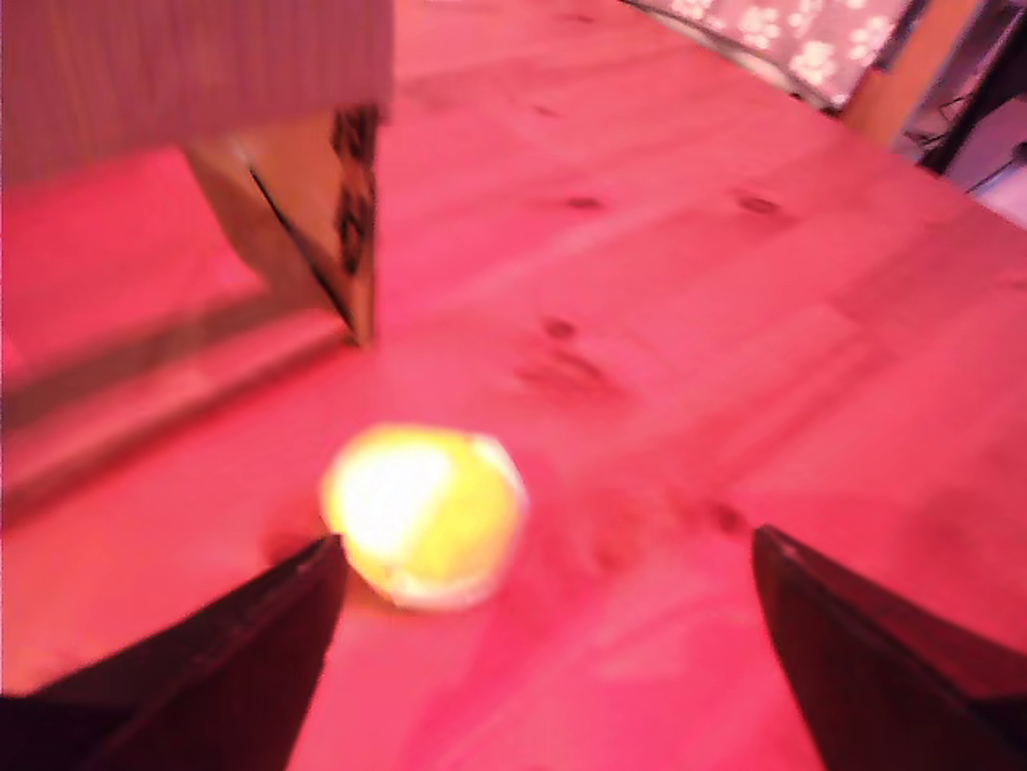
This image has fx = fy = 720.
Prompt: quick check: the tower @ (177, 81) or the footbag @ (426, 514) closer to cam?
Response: Pretty sure it's the tower.

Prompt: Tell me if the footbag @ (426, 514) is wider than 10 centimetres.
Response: no

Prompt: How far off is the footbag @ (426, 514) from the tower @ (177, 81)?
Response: It comes to 0.133 metres.

